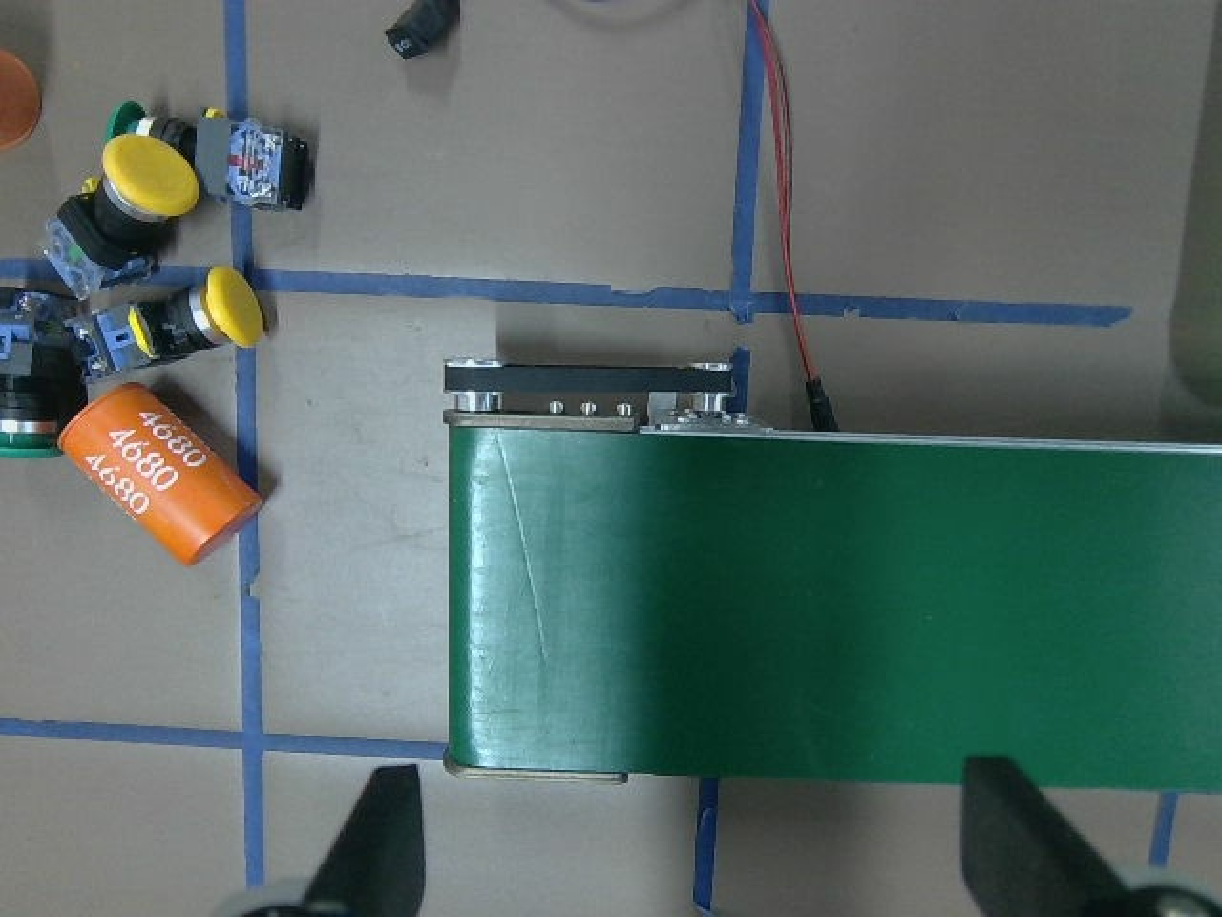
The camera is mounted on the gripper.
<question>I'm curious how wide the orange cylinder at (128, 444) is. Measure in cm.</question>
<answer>4.4 centimeters</answer>
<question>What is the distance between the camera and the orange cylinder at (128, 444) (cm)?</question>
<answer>39.7 centimeters</answer>
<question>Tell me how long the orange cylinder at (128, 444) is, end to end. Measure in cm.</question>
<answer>8.4 centimeters</answer>
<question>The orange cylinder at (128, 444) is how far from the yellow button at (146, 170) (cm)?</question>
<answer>11.9 centimeters</answer>
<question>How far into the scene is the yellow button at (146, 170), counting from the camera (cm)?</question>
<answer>36.9 centimeters</answer>
